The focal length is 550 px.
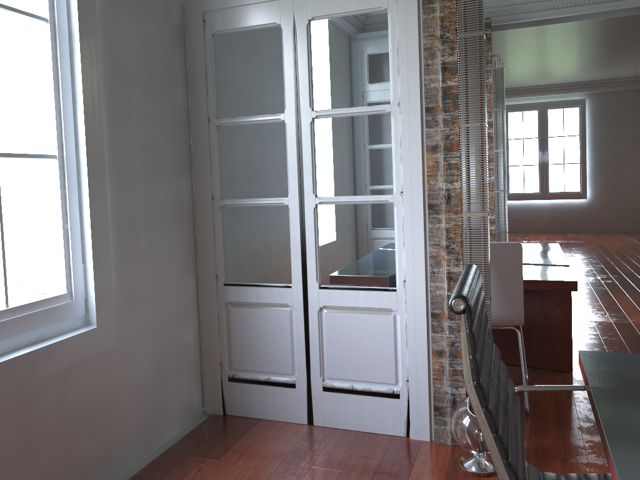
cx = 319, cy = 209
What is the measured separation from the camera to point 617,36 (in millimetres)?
7274

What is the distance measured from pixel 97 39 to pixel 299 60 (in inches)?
36.8

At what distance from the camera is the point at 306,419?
9.44ft

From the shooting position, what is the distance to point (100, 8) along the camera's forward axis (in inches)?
94.1

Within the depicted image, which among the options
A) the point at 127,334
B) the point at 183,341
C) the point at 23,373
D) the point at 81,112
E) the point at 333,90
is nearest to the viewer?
the point at 23,373

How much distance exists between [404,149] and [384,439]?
1405mm

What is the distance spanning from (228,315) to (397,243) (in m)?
1.03

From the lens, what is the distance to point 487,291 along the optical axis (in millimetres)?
2478

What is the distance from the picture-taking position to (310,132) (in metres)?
2.77

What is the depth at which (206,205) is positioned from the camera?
2989 millimetres

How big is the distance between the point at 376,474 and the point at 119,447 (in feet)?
3.73

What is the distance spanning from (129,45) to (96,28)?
0.70 feet

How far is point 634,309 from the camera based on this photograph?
16.3 feet

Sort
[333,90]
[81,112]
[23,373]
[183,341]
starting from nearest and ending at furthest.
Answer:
[23,373] < [81,112] < [333,90] < [183,341]

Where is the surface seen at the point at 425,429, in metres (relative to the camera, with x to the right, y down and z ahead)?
(0.50, 1.06, 2.65)

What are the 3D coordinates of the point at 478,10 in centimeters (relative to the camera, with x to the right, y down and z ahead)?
(69, -87, 242)

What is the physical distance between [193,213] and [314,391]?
1146 mm

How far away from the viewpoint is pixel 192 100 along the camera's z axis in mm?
2979

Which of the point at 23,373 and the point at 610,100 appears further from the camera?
the point at 610,100

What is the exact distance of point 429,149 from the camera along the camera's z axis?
2.55 m

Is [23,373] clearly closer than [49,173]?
Yes

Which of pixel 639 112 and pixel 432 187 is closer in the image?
pixel 432 187

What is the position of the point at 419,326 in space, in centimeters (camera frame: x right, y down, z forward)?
(47, 56, 263)
